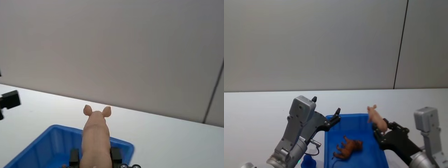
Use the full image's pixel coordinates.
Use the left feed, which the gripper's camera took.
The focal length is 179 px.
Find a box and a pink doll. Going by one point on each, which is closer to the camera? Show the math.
Box: at (49, 135), depth ≈ 36.5 cm
Pink doll: at (97, 146), depth ≈ 15.5 cm
Depths: 15.5 < 36.5
Closer: pink doll
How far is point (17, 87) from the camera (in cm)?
73.4
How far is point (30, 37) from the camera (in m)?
0.613
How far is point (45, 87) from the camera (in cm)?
69.1
